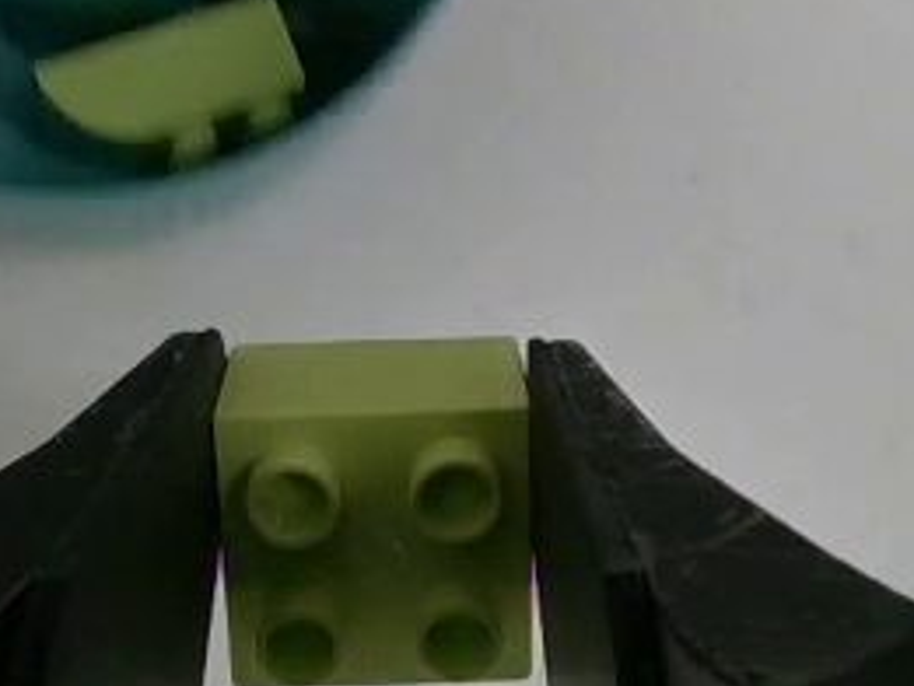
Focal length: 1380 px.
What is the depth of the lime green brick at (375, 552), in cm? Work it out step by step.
True size ≈ 3.4 cm
Endpoints: (369, 346), (379, 685)
Apparent size = √((379 - 369)² + (685 - 346)²) = 339 px
Distance from the camera = focal length × true size / apparent size = 1380 × 3.4 / 339 = 13.8 cm
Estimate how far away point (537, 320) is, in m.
0.329
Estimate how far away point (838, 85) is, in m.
0.357
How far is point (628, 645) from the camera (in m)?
0.073
